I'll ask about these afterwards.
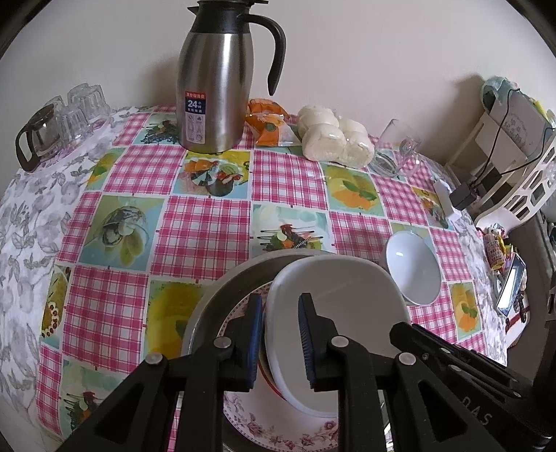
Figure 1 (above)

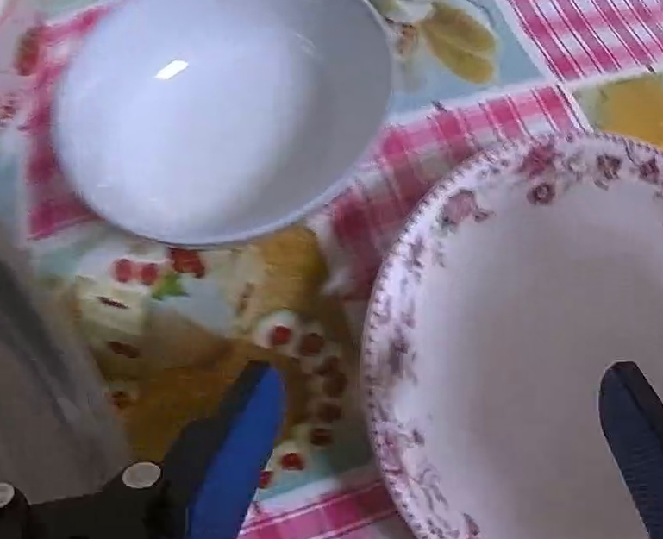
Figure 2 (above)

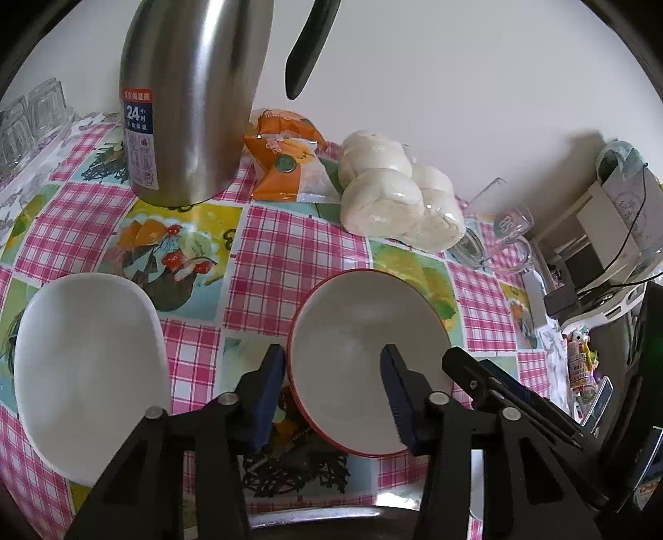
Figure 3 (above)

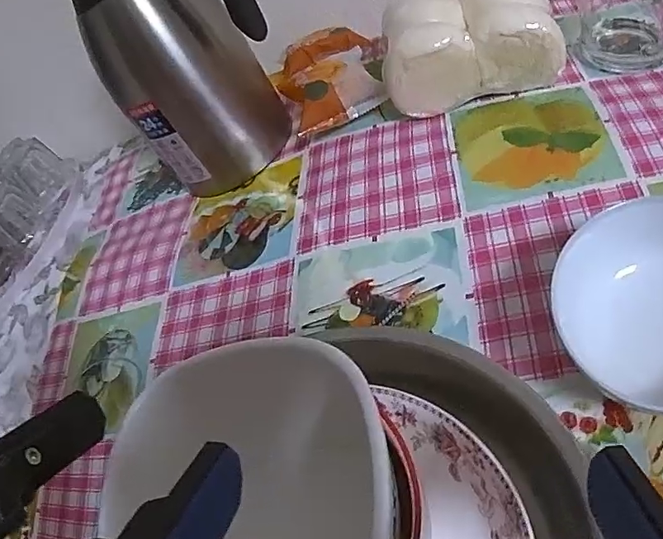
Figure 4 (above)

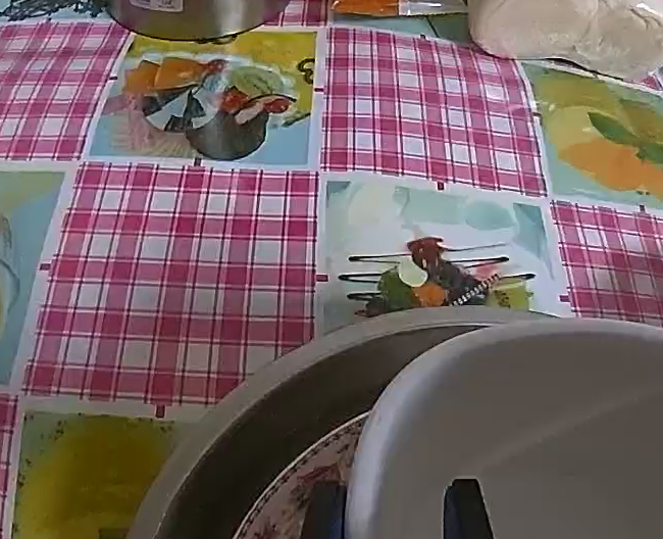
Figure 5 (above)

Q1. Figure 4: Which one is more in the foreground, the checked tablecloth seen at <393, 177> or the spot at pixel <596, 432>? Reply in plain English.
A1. Of the spot at pixel <596, 432> and the checked tablecloth seen at <393, 177>, the one nearer the lens is the spot at pixel <596, 432>.

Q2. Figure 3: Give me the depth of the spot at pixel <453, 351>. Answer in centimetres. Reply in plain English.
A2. Seen from the camera, the spot at pixel <453, 351> lies at a depth of 14.6 cm.

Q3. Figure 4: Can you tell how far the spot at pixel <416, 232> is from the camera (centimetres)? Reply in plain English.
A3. The spot at pixel <416, 232> appears at a camera distance of 33.9 cm.

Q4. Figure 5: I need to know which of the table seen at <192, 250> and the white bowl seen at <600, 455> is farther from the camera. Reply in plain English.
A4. From the camera's viewpoint, the farther of the table seen at <192, 250> and the white bowl seen at <600, 455> is the table.

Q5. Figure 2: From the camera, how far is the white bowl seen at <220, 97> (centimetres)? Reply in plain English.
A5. The z-distance from the camera to the white bowl seen at <220, 97> is 19.7 cm.

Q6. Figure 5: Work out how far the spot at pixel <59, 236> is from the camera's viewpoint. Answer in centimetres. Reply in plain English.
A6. The spot at pixel <59, 236> sits 27.6 cm from the camera.

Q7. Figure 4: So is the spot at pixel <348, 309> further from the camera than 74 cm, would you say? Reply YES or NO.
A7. NO.

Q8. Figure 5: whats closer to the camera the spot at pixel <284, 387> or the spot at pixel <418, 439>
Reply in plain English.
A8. Out of the spot at pixel <284, 387> and the spot at pixel <418, 439>, closest to the camera is the spot at pixel <418, 439>.

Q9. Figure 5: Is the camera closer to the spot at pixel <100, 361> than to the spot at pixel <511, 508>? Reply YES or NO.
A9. NO.

